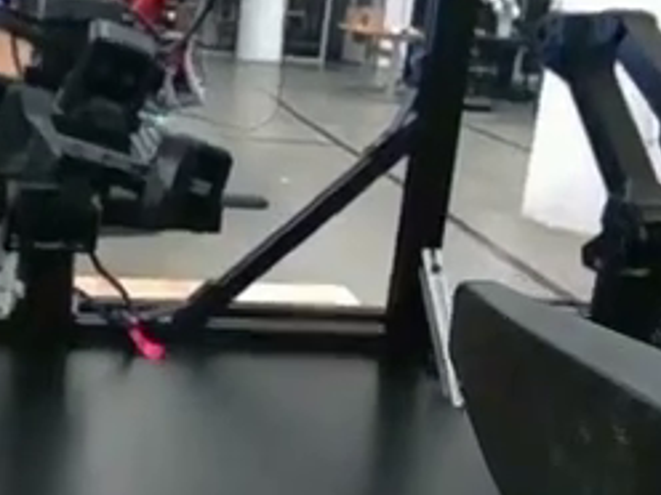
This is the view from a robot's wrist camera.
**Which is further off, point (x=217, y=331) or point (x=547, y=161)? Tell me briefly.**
It would be point (x=547, y=161).

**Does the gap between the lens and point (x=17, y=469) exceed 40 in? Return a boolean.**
false

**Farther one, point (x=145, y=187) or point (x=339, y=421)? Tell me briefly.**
Point (x=339, y=421) is the more distant one.

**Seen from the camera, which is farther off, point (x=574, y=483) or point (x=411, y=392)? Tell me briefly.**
It's point (x=411, y=392).

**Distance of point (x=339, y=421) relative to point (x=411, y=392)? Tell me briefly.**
Roughly 3.8 in.

